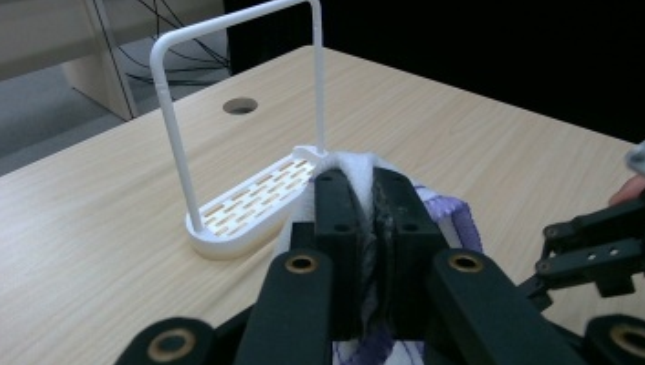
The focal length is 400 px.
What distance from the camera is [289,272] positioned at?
0.223ft

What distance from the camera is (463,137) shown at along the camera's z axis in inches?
19.63

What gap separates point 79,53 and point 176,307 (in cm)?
151.1

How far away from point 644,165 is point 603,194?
0.291 m

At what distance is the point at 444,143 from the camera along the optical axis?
1.605 feet

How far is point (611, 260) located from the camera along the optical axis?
192mm

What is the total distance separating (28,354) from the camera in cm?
28.3

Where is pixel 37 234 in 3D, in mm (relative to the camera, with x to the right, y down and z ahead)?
(-266, 48, 372)

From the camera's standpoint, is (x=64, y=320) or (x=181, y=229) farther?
(x=181, y=229)

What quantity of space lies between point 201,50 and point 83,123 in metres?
0.765

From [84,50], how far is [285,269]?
1734mm

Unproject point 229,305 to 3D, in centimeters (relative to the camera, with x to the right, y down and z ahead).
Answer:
(-7.3, 9.7, 31.5)

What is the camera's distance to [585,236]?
8.64 inches

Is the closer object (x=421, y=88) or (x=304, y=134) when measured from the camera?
(x=304, y=134)

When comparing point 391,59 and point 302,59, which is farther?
point 391,59

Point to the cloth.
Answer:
[360, 172]

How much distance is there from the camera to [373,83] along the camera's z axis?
620mm

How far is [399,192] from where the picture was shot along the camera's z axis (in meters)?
0.096
